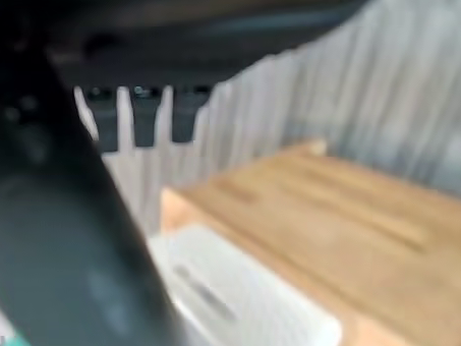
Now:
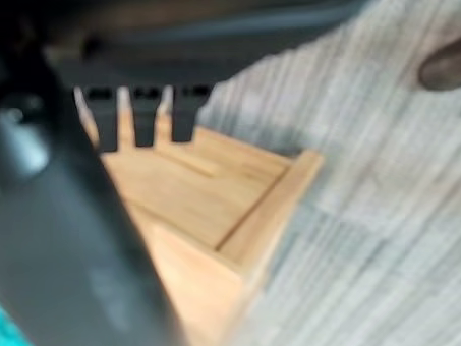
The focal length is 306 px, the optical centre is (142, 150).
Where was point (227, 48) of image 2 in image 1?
on the gripper
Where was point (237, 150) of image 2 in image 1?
[443, 207]
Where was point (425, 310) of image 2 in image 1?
out of view
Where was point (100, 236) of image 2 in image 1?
moved
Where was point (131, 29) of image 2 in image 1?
on the gripper
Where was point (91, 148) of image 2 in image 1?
on the gripper
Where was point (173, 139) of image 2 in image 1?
on the gripper
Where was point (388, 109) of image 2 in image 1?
out of view
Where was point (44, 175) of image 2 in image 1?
moved
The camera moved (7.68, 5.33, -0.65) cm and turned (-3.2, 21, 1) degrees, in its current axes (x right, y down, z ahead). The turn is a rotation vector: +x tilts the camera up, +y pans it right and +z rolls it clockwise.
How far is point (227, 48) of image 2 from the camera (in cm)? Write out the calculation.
Same point in image 1: it moves with the camera, so can't triangulate
Depth by eye ≈ 6.3 cm
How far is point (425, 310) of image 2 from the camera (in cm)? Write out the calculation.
Same point in image 1: out of view, so can't triangulate
Depth by eye ≈ 59.2 cm
